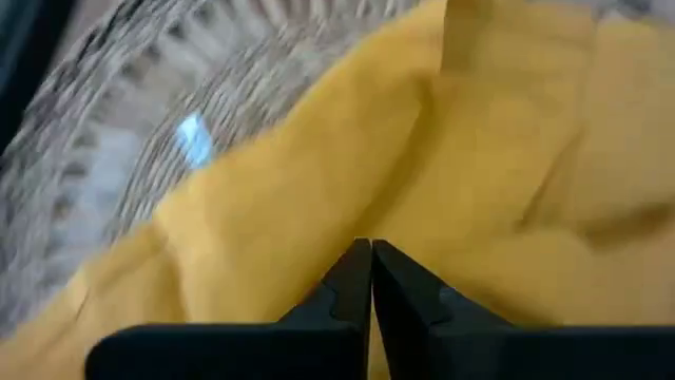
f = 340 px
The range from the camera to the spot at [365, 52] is 15.0 cm.
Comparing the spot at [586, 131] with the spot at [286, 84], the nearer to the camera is the spot at [586, 131].
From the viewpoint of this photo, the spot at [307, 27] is 17.8 cm away.
